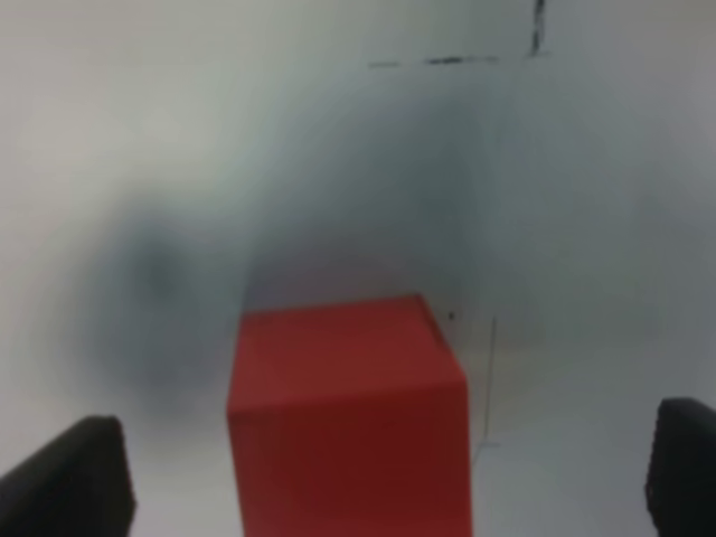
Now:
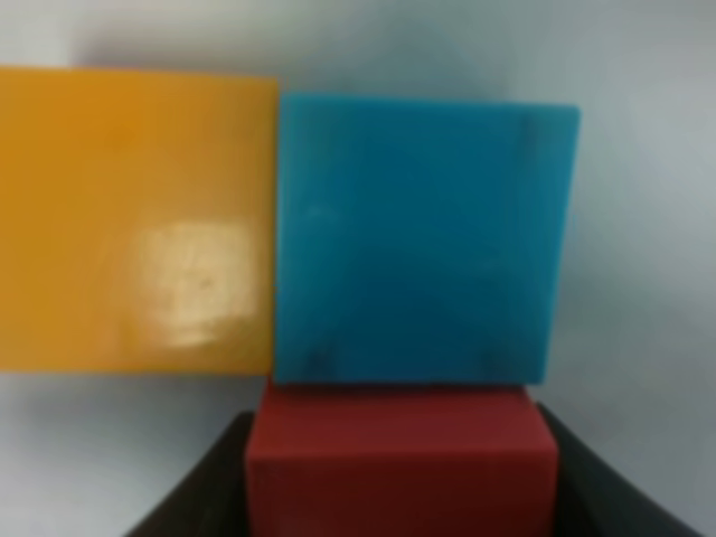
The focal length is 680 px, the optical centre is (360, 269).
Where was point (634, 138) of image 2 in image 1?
out of view
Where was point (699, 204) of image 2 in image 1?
out of view
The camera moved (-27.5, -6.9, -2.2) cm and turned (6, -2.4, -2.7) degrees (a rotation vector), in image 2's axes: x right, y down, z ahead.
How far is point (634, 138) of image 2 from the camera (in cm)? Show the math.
Same point in image 1: out of view, so can't triangulate
Depth: about 13.1 cm
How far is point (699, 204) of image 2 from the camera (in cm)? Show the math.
Same point in image 1: out of view, so can't triangulate
Depth: about 13.4 cm
